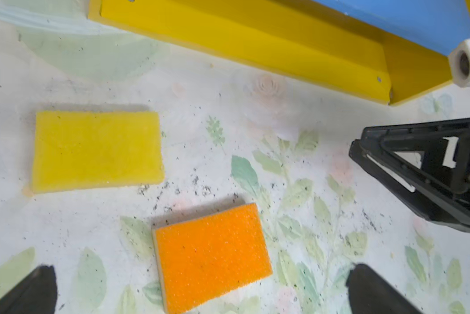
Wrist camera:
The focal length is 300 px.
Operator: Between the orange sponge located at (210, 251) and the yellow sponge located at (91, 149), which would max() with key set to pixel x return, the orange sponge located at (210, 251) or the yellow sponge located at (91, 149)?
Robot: the orange sponge
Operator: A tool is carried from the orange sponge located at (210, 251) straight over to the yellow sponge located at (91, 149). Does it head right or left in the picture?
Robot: left
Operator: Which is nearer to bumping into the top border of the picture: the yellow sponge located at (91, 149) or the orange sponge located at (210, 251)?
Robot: the yellow sponge
